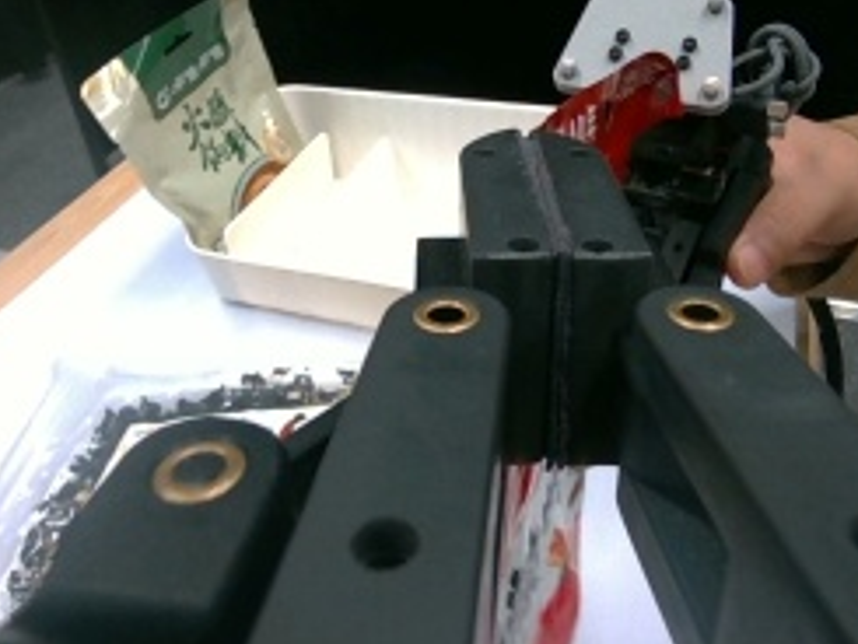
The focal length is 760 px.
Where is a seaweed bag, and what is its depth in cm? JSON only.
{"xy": [183, 99], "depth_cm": 45.7}
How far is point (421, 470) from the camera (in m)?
0.058
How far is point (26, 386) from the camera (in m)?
0.456
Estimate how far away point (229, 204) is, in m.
0.486
